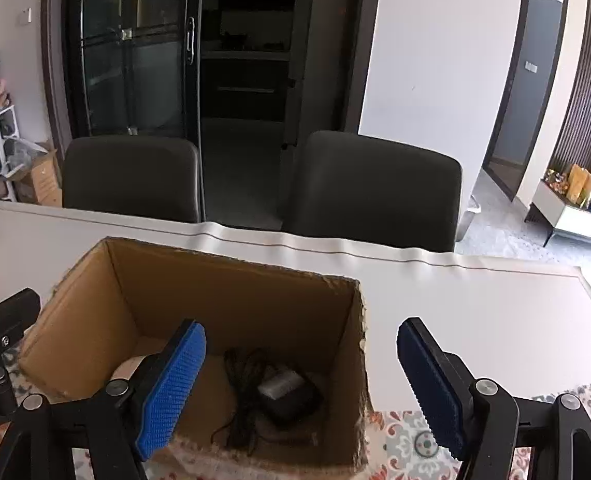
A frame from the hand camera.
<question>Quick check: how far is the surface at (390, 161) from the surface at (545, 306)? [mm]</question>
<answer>about 436 mm</answer>
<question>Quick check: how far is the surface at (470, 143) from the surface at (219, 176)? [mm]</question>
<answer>about 1644 mm</answer>
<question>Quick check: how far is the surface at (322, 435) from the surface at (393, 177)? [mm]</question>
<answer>about 540 mm</answer>
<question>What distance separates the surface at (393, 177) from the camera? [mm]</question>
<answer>about 655 mm</answer>
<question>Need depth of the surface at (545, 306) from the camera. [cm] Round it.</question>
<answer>about 43 cm</answer>
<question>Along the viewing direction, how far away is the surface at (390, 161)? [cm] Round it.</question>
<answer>about 65 cm</answer>
